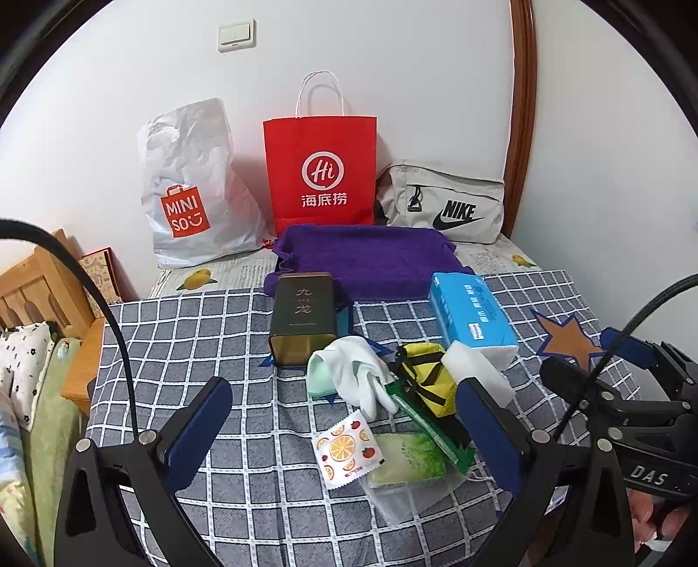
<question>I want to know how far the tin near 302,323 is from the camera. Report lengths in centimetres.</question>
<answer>30.4 cm.</answer>
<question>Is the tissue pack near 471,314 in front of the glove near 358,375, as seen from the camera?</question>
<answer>No</answer>
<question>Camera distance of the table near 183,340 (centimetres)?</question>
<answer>34.9 cm from the camera.</answer>
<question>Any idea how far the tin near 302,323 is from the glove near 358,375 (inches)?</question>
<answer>Just about 3.4 in.</answer>
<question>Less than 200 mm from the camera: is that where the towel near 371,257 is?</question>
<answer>No</answer>
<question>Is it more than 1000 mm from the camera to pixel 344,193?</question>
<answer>No</answer>
